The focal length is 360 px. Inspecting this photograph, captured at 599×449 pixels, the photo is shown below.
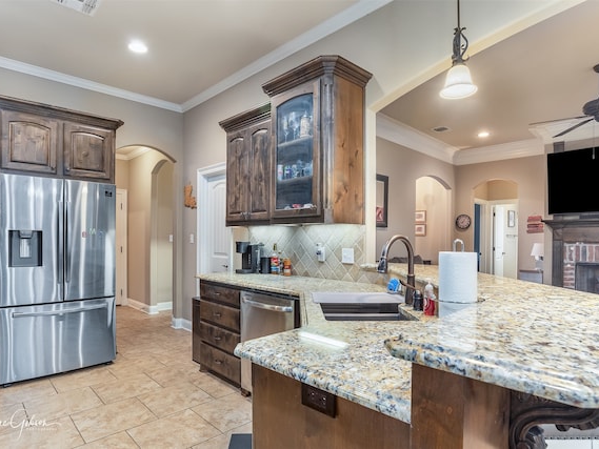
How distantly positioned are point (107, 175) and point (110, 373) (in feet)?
6.42

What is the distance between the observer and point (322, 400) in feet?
3.32

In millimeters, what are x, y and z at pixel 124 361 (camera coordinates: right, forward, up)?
(-1800, 3663, -1407)

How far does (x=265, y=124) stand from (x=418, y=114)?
8.66 ft

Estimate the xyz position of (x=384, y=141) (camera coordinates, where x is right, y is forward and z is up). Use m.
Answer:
(1.27, 5.39, 1.24)

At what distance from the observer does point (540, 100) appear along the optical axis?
4513 mm

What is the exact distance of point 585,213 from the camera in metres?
4.94

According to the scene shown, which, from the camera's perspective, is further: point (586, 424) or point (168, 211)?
point (168, 211)

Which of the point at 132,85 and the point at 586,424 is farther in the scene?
the point at 132,85

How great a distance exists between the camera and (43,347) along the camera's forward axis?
318 cm

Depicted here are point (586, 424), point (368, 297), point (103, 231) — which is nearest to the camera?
point (586, 424)

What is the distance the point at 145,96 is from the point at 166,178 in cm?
172

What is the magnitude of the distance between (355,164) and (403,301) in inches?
46.0

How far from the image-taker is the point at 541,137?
5784mm

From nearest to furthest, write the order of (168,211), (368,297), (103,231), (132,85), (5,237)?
(368,297) < (5,237) < (103,231) < (132,85) < (168,211)

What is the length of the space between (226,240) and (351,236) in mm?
1895

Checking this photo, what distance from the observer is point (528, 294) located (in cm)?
132

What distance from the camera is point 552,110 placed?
4868 millimetres

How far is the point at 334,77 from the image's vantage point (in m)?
2.66

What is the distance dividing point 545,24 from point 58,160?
442cm

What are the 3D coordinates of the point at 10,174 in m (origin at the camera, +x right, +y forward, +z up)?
(-2.56, 3.12, 0.45)

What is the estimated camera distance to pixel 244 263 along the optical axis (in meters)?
3.69

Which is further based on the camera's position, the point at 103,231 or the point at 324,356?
the point at 103,231
